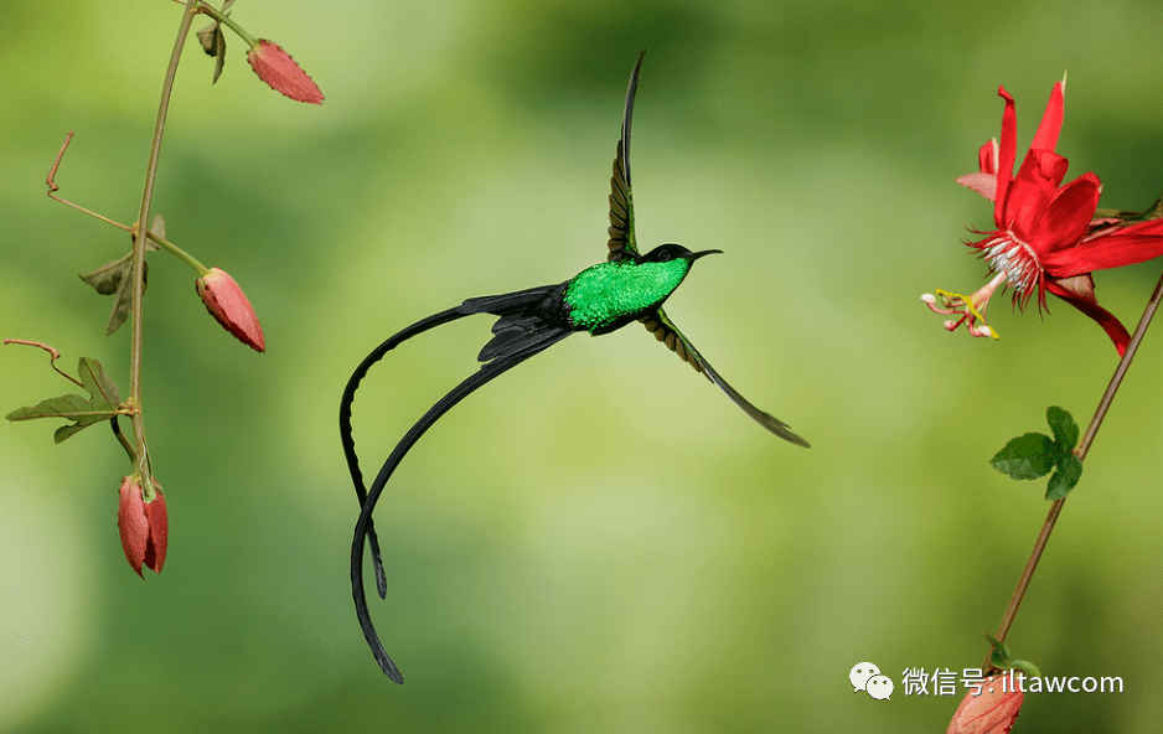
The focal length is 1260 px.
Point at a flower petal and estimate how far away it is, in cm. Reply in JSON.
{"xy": [1006, 155], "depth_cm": 38.4}
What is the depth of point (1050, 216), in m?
0.374
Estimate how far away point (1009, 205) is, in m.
0.385
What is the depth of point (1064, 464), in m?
0.389
